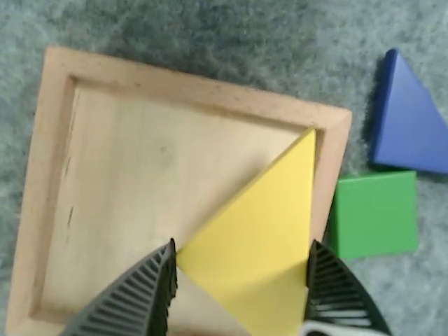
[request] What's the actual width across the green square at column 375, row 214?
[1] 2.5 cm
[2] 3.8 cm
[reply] [2]
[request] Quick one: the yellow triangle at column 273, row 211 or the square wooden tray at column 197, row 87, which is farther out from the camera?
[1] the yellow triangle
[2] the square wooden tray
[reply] [2]
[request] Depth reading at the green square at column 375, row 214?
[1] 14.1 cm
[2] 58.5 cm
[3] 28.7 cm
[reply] [1]
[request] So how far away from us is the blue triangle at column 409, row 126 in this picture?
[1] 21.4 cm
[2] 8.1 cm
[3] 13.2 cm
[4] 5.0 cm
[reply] [3]
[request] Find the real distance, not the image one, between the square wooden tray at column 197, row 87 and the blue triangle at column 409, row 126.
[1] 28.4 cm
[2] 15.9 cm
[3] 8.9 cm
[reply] [3]
